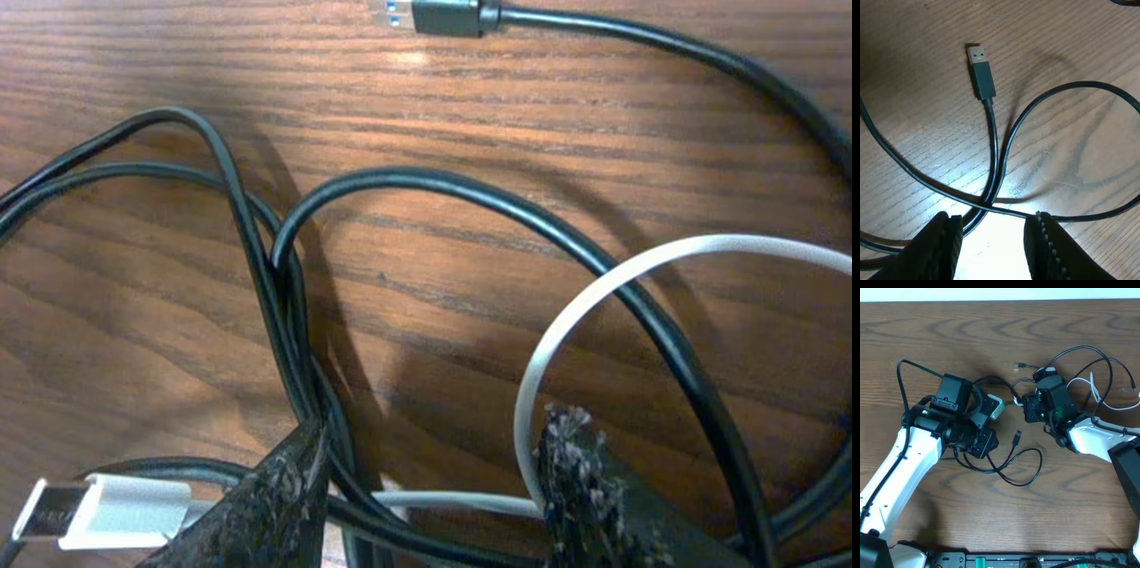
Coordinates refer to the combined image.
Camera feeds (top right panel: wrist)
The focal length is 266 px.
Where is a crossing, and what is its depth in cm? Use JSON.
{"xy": [987, 204], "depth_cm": 20.9}
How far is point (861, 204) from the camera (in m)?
0.184
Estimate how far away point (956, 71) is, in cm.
19.7
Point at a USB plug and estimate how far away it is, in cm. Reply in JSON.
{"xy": [981, 71], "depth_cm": 19.7}
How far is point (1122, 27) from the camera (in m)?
0.242
